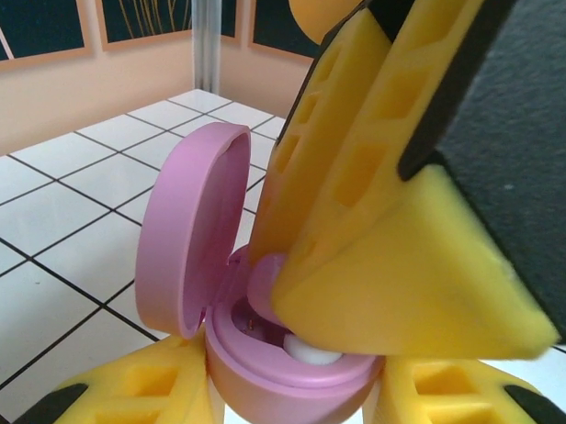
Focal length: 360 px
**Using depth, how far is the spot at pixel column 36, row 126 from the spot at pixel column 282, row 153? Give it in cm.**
57.1

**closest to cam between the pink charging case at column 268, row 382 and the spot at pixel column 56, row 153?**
pink charging case at column 268, row 382

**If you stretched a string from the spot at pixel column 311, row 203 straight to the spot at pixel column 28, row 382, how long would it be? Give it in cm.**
29.4

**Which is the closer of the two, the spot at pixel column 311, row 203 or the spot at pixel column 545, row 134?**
spot at pixel column 545, row 134

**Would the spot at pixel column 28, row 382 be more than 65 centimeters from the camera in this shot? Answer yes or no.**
no

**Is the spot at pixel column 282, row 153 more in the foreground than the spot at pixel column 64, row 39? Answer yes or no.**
yes

